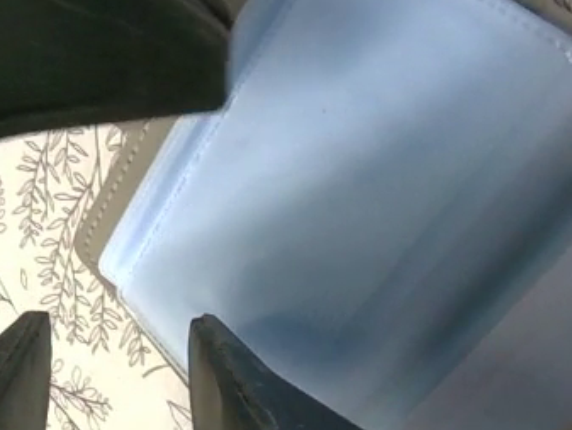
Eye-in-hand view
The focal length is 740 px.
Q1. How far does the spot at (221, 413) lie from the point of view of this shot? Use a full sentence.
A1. The spot at (221, 413) is at a depth of 101 millimeters.

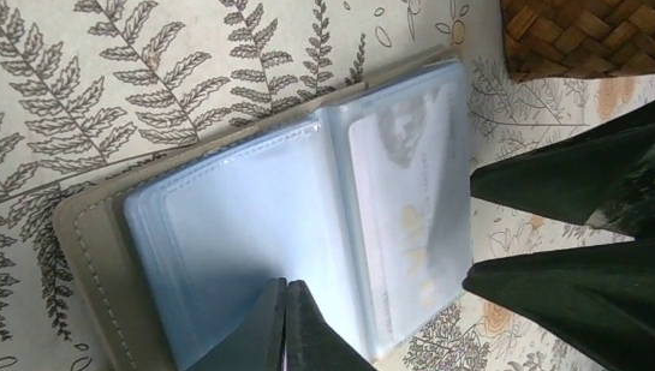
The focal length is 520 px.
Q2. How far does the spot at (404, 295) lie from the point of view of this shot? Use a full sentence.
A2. The spot at (404, 295) is at a depth of 189 millimeters.

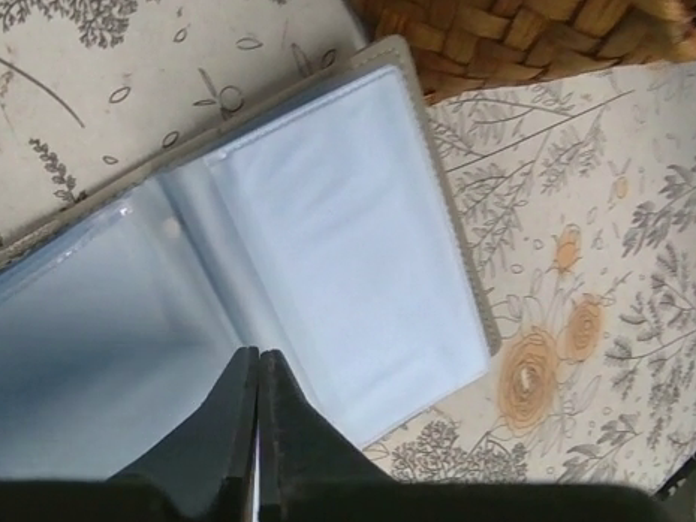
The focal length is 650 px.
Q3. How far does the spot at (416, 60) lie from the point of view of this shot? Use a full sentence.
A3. The spot at (416, 60) is at a depth of 183 millimeters.

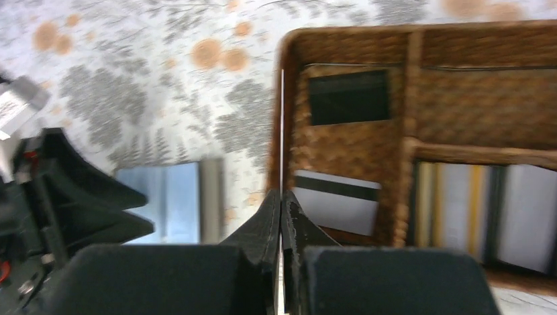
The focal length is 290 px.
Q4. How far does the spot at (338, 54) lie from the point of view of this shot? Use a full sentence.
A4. The spot at (338, 54) is at a depth of 287 millimeters.

